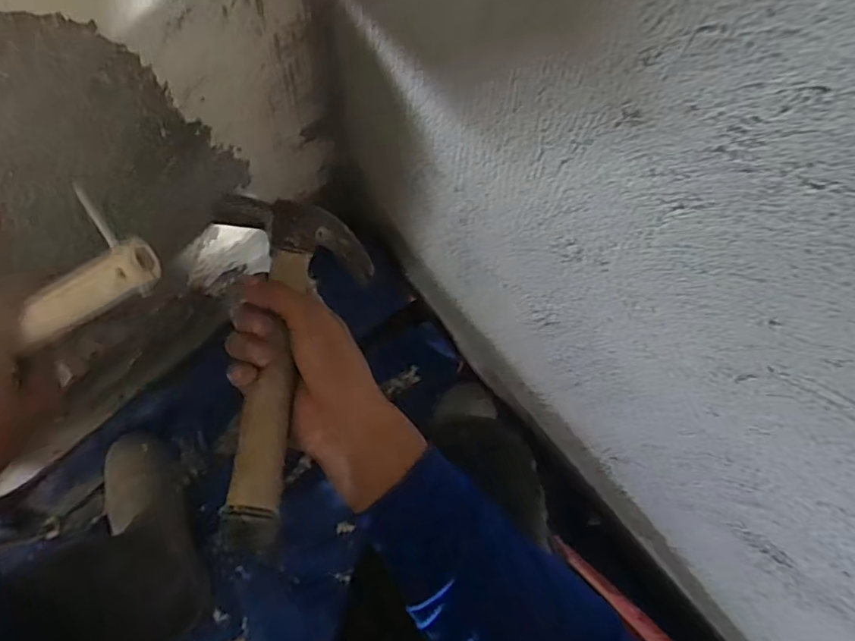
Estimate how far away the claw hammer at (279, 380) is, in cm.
39.7
